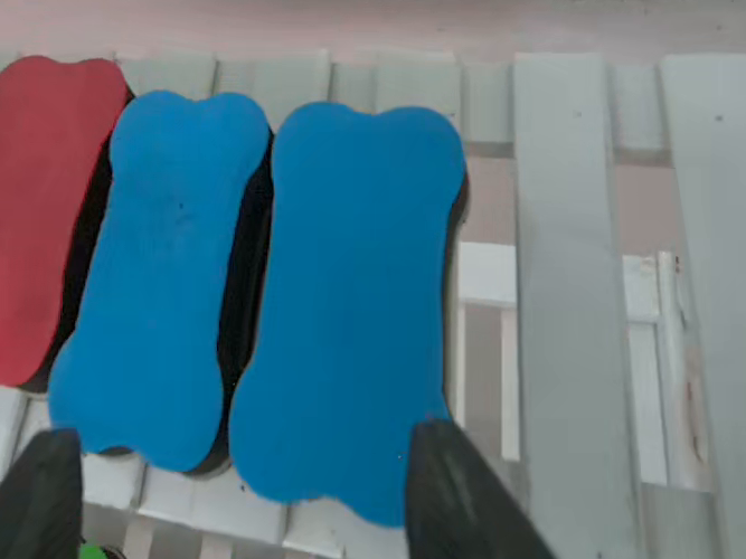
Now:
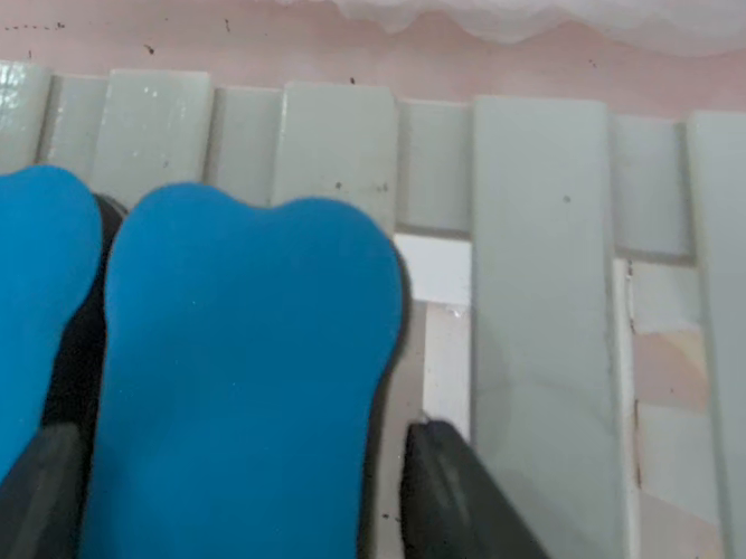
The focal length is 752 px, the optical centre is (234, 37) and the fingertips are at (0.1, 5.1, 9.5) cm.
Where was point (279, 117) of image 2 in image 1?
[376, 81]
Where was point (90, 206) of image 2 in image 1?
[257, 114]
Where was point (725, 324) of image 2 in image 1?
[688, 185]
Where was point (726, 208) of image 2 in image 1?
[687, 113]
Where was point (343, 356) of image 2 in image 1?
[427, 197]
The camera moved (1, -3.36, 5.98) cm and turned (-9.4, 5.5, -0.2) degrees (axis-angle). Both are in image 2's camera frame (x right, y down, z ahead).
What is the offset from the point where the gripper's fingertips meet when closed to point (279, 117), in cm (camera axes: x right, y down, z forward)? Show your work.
Match in image 1: (376, 81)
Lens distortion: small
Corrected for the turn = (376, 81) rotated by (9.4, -5.5, 0.2) degrees = (303, -42)
Parallax in y = -42 - 117 = -159 px
Pixels from centre = -42 - 37 = -79 px
Depth = (focal length × move down - pixels from centre × move ahead) / parallax = (752 × (-3.36) - (-79) × 5.98) / (-159) = (-2526.72 - (-472.42)) / (-159) = -2054.3 / (-159) = 12.9 cm
Right of the camera = (x - centre x) × depth / focal length = (279 - 234) × 12.9 / 752 = 0.8 cm
Down from the camera = (y - centre y) × depth / focal length = (117 - 37) × 12.9 / 752 = 1.4 cm
From the fingertips = (right, down, depth) - fingertips = (0.8, 1.4, 12.9) - (0.1, 5.1, 9.5) = (0.7, -3.7, 3.4) cm
Is that point where the fingertips would close? no
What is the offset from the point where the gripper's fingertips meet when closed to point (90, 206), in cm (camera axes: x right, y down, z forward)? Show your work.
Match in image 1: (257, 114)
Lens distortion: small
Corrected for the turn = (257, 114) rotated by (9.4, -5.5, 0.2) degrees = (185, -10)
Parallax in y = -10 - 206 = -216 px
Pixels from centre = -10 - 37 = -47 px
Depth = (focal length × move down - pixels from centre × move ahead) / parallax = (752 × (-3.36) - (-47) × 5.98) / (-216) = (-2526.72 - (-281.06)) / (-216) = -2245.66 / (-216) = 10.4 cm
Right of the camera = (x - centre x) × depth / focal length = (90 - 234) × 10.4 / 752 = -2.0 cm
Down from the camera = (y - centre y) × depth / focal length = (206 - 37) × 10.4 / 752 = 2.3 cm
From the fingertips = (right, down, depth) - fingertips = (-2.0, 2.3, 10.4) - (0.1, 5.1, 9.5) = (-2.1, -2.8, 0.9) cm
Is that point where the fingertips would close? no
